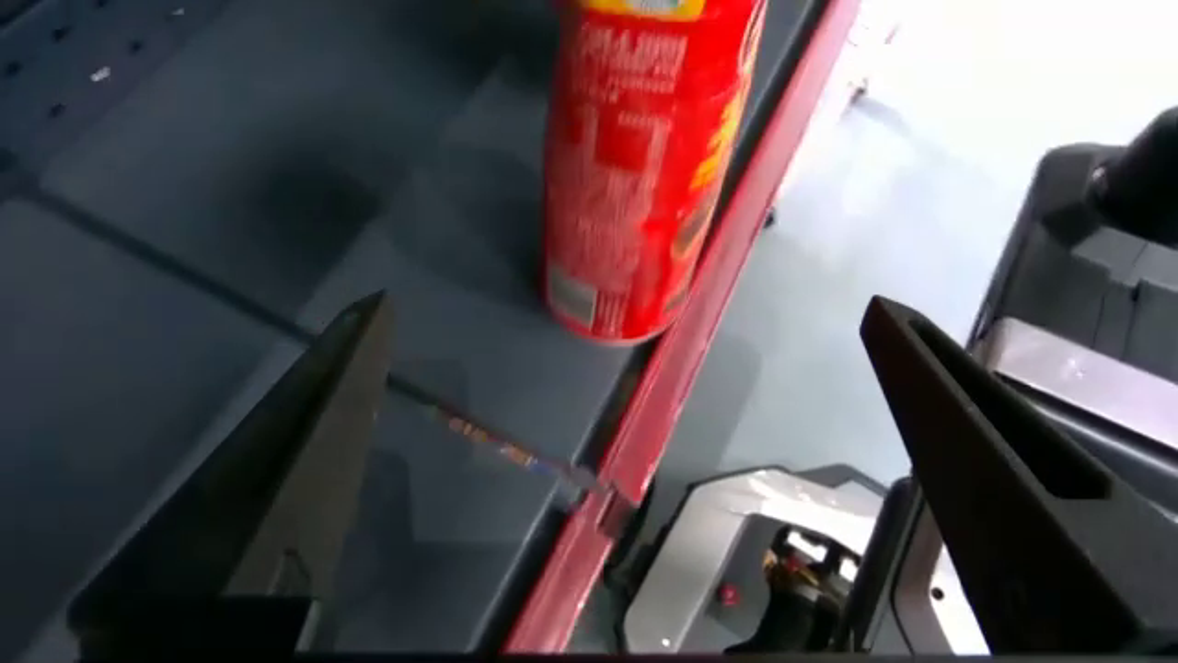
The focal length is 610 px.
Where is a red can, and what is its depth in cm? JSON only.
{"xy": [656, 56], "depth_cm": 13.9}
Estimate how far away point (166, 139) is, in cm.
29.5
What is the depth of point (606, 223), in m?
0.193
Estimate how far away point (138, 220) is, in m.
0.276
